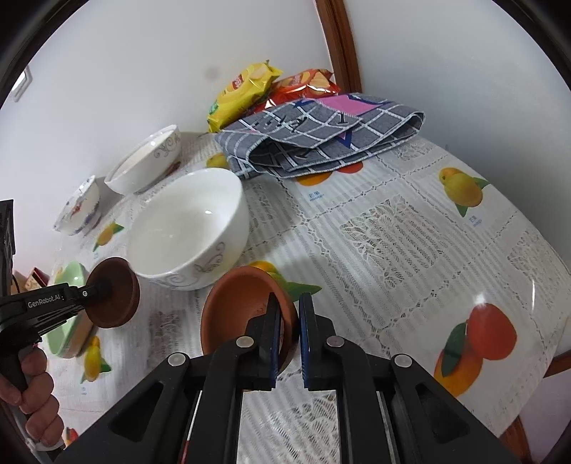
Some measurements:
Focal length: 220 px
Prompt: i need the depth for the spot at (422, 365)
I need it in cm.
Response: 11 cm

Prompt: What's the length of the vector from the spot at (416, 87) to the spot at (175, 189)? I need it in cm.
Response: 47 cm

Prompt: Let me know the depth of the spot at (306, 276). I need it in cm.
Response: 17 cm

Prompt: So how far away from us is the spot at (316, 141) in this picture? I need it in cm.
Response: 24 cm

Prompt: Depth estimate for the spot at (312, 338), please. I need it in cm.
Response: 8 cm

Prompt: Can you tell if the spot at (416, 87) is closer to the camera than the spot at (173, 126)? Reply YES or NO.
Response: YES

